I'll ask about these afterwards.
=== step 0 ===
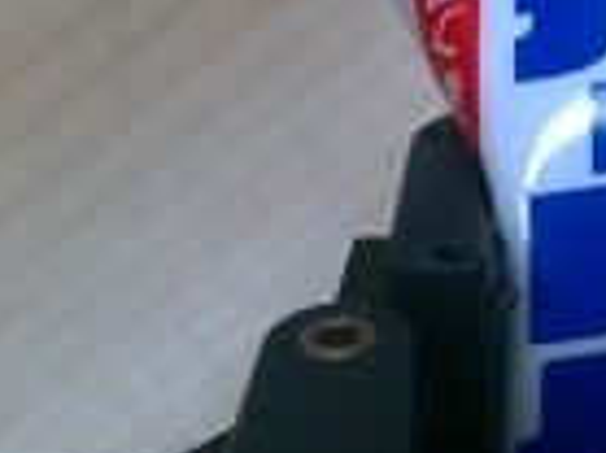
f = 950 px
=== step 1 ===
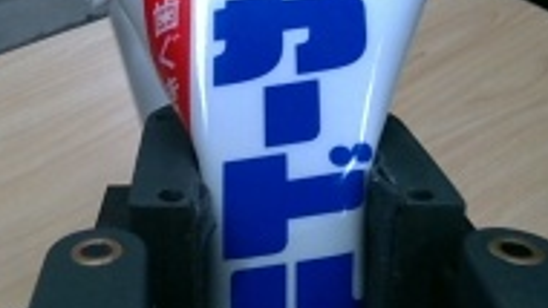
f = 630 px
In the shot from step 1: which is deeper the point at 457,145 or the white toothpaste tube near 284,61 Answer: The point at 457,145.
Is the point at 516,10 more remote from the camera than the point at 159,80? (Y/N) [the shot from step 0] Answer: N.
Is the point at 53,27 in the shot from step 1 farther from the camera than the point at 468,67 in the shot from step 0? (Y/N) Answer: Y.
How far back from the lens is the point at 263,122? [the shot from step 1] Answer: 84 mm.
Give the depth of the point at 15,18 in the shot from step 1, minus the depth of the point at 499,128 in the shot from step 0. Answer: 1376 mm.
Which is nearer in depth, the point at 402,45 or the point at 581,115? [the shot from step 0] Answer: The point at 581,115.
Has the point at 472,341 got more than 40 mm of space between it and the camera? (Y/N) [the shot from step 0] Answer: Y.
